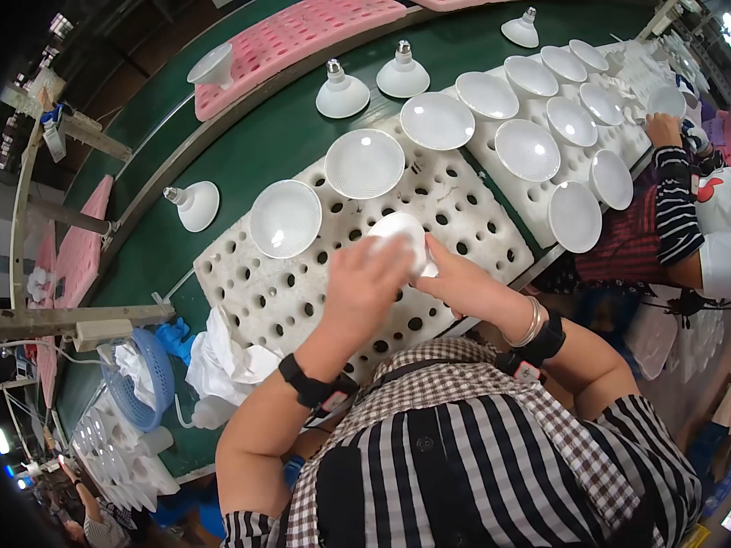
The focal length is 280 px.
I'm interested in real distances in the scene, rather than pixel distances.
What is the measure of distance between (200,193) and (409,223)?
0.439 m

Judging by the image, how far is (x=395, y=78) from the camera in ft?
1.546

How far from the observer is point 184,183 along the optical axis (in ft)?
1.817

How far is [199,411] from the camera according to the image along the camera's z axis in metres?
0.408

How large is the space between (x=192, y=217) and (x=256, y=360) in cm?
32.0

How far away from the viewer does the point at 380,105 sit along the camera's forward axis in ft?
1.709

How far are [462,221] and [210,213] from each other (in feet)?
1.654

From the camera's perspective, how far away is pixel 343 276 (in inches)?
12.73

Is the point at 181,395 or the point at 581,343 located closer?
the point at 581,343

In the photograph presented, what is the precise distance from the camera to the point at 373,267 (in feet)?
1.039

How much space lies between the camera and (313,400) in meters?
0.316

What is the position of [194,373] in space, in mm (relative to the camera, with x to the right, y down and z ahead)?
(-390, 221, 516)

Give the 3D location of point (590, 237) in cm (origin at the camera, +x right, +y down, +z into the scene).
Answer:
(35.8, -5.9, 34.0)

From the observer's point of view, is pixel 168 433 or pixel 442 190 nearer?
pixel 442 190

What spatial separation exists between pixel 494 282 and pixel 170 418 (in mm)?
781

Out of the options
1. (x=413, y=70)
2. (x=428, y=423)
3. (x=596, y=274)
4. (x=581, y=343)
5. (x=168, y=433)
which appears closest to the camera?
(x=428, y=423)

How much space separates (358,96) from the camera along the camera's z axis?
490mm

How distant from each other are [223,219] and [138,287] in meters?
0.321

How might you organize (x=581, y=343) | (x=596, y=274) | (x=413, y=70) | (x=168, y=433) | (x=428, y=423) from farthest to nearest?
(x=596, y=274), (x=168, y=433), (x=413, y=70), (x=581, y=343), (x=428, y=423)

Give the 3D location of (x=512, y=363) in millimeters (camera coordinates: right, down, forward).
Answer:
(163, 101, 271)

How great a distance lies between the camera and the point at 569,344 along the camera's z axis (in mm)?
250

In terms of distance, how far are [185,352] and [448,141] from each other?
0.677 m

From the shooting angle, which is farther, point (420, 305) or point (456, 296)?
point (420, 305)
